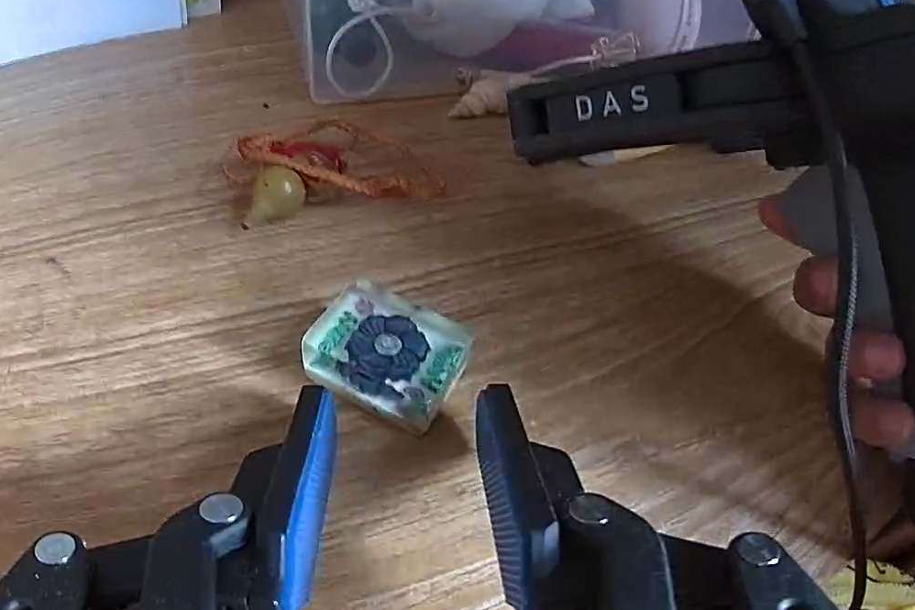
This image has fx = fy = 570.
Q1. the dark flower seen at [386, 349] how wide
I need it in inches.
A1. 0.7 inches.

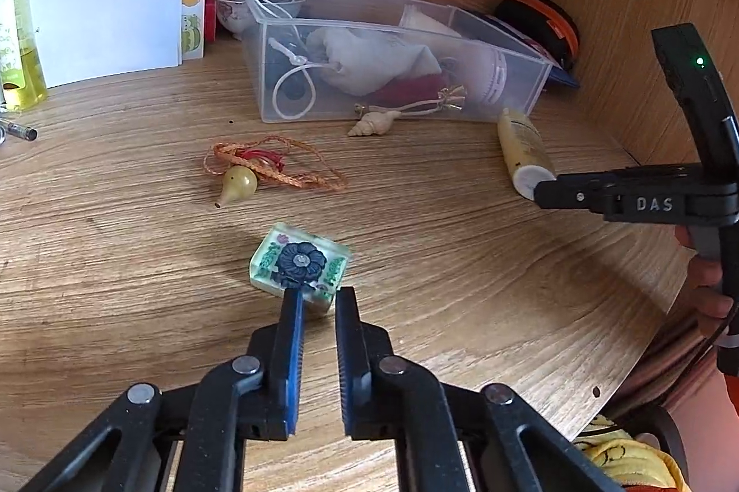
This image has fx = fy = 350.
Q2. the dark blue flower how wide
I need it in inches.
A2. 0.7 inches.

